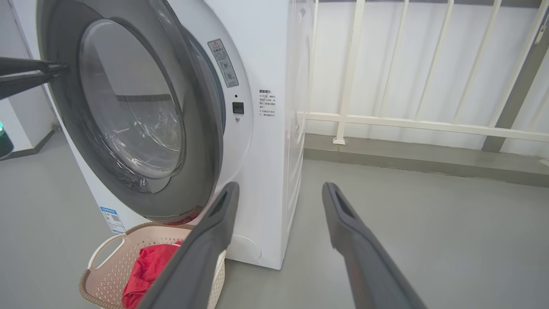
Give the depth of the blue label at <113, 219> relative to the camera. Use cm.
Answer:
64.8
Give the depth of the red warning triangle at <215, 45> relative to the camera. Use cm.
Answer:
36.5
Give the depth of the spot at <416, 46> relative to the camera. Use cm.
Answer:
99.8
Give the depth of the spot at <234, 134> relative to the camera. Use cm.
Answer:
43.2
Give the depth of the spot at <449, 33> relative to the camera. Use cm.
Answer:
94.8
Give the depth of the spot at <432, 75> relative to the camera. Use cm.
Answer:
100.5
Looking at this photo, is the spot at <263, 140> farther from the camera than the spot at <42, 156>? True or false?
Answer:
false
